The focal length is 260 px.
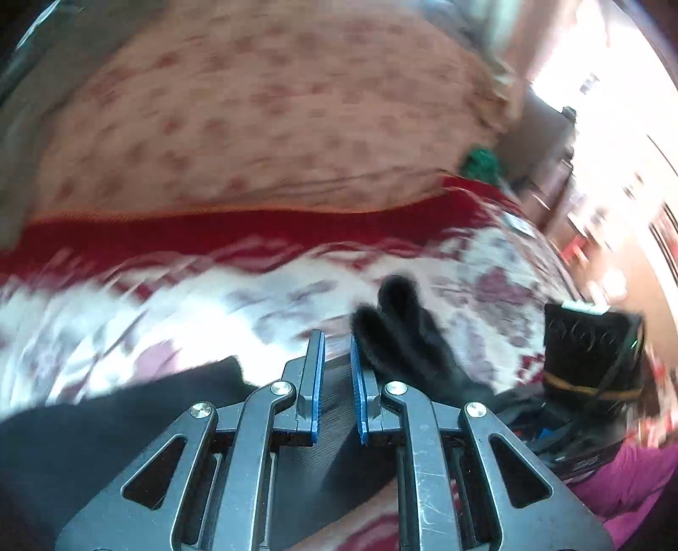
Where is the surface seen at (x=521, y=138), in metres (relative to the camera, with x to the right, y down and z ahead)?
(0.634, -0.473, 0.624)

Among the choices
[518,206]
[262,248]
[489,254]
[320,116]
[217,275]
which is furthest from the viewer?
[518,206]

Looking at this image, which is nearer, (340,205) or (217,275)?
(217,275)

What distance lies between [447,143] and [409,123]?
14.5 centimetres

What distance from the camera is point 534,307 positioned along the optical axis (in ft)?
1.34

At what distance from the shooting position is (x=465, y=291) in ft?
1.52

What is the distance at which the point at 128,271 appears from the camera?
0.717ft

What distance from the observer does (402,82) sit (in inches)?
17.07

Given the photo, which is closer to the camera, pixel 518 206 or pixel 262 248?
pixel 262 248

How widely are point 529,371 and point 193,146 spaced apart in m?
0.65

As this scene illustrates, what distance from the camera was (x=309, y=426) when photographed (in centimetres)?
6.8

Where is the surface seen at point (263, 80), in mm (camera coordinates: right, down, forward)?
(-110, -301, 303)

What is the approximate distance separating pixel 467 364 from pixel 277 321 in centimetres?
25.5

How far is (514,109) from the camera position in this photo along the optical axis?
0.54m

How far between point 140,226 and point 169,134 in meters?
0.13

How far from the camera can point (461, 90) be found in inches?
19.85

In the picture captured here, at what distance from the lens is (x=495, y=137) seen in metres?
0.66

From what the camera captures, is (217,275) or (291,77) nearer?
(217,275)

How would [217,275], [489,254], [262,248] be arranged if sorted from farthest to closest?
[489,254], [262,248], [217,275]

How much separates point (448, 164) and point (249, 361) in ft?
2.15

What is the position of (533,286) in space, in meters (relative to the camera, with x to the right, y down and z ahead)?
(0.409, 0.020, 0.425)

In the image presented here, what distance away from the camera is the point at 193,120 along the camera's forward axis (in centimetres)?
26.7

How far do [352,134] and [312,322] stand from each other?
348mm
